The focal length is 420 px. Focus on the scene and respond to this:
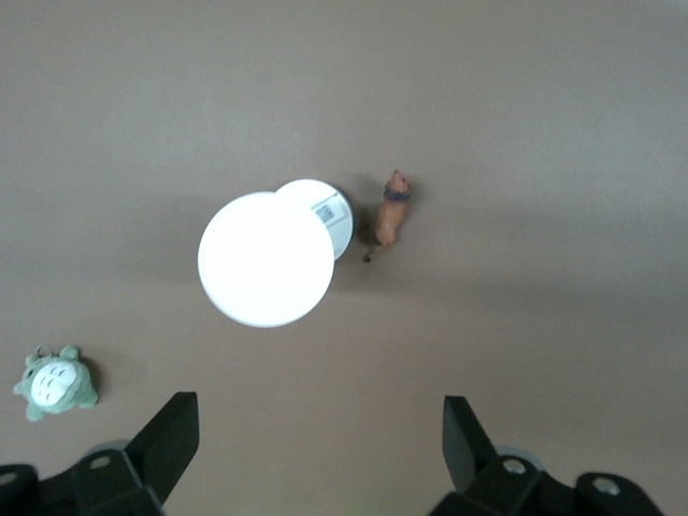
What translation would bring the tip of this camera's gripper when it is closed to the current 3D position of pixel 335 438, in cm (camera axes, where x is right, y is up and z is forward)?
(-0.7, -21.0, 48.0)

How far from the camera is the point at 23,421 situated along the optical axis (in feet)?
2.20

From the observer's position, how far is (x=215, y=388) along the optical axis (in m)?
0.64

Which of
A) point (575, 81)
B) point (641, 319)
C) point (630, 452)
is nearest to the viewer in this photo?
point (575, 81)

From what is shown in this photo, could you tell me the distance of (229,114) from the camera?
1.818 ft

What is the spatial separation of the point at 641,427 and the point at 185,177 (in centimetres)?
75.4

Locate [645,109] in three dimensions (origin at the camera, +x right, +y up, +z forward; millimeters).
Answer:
(379, 195, 524)

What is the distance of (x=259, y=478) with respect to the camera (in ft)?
2.19

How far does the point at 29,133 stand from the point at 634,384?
36.60 inches

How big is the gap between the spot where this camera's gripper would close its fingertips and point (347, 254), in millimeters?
428

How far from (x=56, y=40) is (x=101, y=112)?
4.07 inches

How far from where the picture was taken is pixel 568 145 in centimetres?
53.8

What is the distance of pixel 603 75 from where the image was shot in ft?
1.71

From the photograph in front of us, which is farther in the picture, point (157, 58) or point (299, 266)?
point (157, 58)

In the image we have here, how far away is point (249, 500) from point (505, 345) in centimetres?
47.9

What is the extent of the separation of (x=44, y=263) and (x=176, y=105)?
0.31 meters

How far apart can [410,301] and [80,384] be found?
1.643 ft

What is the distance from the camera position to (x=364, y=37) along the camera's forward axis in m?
0.53

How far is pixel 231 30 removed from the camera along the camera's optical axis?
0.53 meters

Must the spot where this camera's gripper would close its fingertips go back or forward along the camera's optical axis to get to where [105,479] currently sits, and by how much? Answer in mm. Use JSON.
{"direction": "back", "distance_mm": 67}

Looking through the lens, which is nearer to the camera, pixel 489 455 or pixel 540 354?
pixel 489 455

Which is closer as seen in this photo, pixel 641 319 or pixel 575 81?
pixel 575 81

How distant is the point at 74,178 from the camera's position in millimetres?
584

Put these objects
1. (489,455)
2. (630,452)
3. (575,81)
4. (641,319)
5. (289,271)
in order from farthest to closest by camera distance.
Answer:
(630,452) → (641,319) → (575,81) → (289,271) → (489,455)

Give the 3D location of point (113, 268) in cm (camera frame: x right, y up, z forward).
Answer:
(-34.4, -0.8, 60.8)

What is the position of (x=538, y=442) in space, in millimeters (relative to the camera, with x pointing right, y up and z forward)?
(289, -273, 627)

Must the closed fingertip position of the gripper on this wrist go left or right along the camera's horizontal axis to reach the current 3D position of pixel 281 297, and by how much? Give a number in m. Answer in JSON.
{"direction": "left", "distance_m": 0.048}
